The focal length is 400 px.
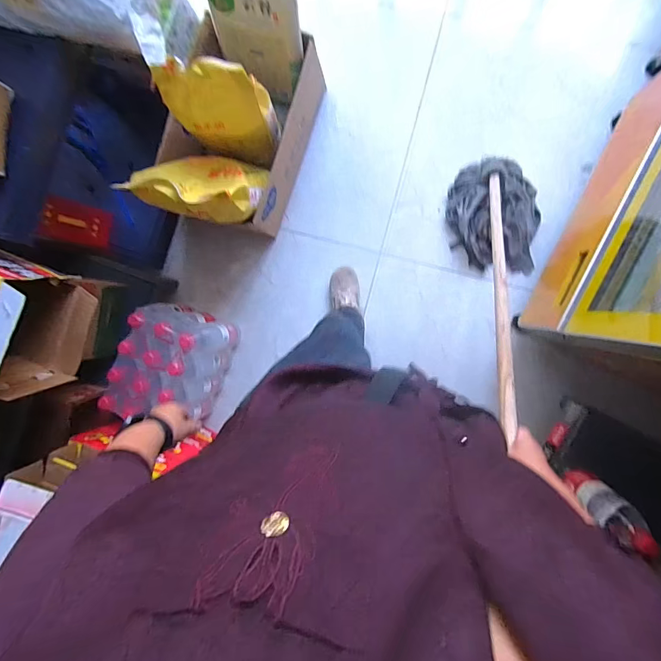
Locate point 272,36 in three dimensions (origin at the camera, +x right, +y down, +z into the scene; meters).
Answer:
(-0.161, -0.830, 1.075)

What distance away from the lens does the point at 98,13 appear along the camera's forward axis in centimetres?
74.7

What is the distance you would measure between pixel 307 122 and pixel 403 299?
654 millimetres

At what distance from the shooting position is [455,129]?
4.294 feet

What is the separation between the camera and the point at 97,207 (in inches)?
51.41

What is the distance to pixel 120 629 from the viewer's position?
155 millimetres

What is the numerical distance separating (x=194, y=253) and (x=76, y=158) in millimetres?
503

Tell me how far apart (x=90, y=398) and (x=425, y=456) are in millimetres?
1274

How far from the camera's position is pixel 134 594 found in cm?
16.6

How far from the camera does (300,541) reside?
7.36 inches

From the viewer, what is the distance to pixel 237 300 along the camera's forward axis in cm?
139.7

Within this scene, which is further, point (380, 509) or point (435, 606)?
point (380, 509)

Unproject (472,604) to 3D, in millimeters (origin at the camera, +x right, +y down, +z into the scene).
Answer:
(63, 120, 183)

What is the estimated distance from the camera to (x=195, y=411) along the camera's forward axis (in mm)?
1291

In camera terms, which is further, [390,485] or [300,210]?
[300,210]

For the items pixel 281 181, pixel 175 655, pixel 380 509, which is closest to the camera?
pixel 175 655

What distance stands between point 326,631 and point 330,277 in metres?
1.228

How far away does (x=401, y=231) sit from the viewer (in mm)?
1303

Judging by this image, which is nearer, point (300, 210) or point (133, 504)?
point (133, 504)

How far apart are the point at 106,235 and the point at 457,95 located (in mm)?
1287

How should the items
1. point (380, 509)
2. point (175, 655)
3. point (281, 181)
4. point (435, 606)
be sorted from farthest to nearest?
1. point (281, 181)
2. point (380, 509)
3. point (435, 606)
4. point (175, 655)

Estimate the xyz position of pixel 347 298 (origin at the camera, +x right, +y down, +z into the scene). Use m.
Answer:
(0.054, -0.104, 1.252)

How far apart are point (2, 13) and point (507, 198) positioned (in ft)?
4.343
